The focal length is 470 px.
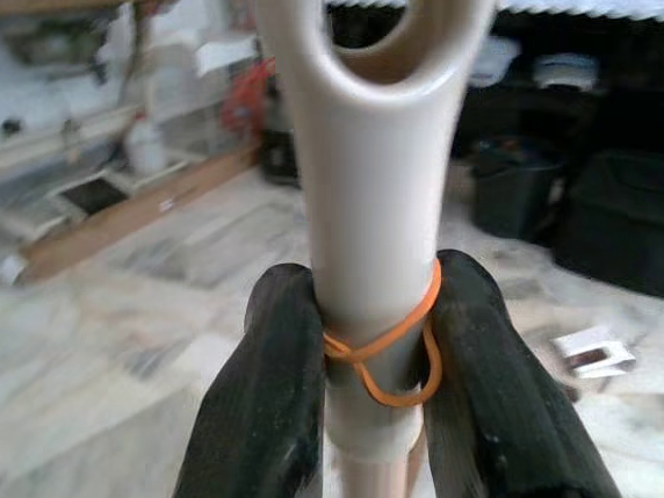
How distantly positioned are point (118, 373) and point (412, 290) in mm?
1177

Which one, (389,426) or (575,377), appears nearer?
(389,426)

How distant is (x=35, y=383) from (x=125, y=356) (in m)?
0.20

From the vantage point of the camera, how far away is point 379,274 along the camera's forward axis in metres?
0.07

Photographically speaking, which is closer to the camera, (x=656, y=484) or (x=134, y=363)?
(x=656, y=484)

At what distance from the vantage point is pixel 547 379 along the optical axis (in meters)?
0.07

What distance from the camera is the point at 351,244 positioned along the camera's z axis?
70mm

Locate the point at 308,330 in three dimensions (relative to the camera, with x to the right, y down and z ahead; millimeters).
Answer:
(-3, 12, 68)

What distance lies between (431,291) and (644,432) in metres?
1.13

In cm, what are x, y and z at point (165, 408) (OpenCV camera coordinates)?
(-35.7, 34.2, 101.2)

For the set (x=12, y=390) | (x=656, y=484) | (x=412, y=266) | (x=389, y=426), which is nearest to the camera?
(x=412, y=266)

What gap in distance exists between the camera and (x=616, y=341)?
1.08m

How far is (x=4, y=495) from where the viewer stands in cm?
86.8

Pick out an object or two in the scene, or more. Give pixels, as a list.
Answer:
- broom handle (370, 189)

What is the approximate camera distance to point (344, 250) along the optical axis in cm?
7.1

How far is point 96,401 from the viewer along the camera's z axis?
1.03 metres

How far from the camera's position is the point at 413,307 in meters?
0.08

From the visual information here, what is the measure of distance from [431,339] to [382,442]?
37mm
